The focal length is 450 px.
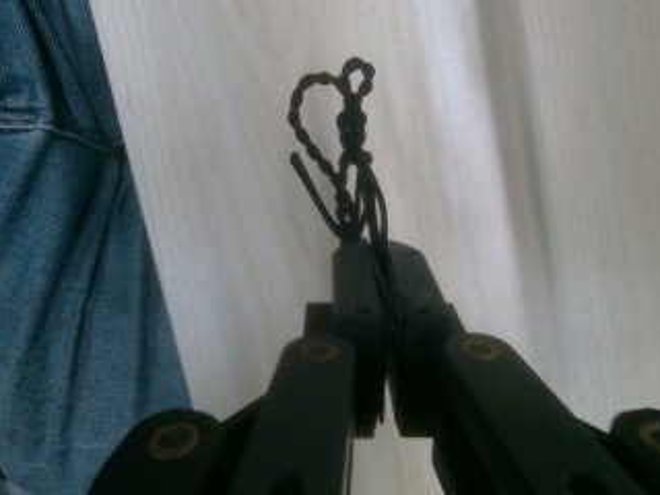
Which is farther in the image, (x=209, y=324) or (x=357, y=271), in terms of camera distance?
(x=209, y=324)

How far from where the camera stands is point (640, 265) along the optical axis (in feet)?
0.497

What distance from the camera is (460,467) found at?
6.6 cm

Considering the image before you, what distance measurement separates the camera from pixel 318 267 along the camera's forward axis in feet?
0.530

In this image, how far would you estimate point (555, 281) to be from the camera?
0.509 ft

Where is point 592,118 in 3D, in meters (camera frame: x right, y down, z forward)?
(0.085, -0.042, 0.144)

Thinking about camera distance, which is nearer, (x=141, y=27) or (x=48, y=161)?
(x=141, y=27)

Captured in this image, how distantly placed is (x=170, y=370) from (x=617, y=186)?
0.202 m

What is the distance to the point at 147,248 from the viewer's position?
0.223 m

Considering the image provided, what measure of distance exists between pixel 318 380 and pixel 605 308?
133mm

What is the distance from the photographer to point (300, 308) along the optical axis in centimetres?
16.5

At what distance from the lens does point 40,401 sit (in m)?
0.209

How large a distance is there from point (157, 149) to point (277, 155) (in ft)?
0.141

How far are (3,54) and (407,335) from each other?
0.211 metres

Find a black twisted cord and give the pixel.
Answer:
(339, 145)

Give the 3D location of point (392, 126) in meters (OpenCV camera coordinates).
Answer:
(0.021, -0.040, 0.150)

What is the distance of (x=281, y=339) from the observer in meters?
0.168

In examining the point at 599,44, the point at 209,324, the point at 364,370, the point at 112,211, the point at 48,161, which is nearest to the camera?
the point at 364,370
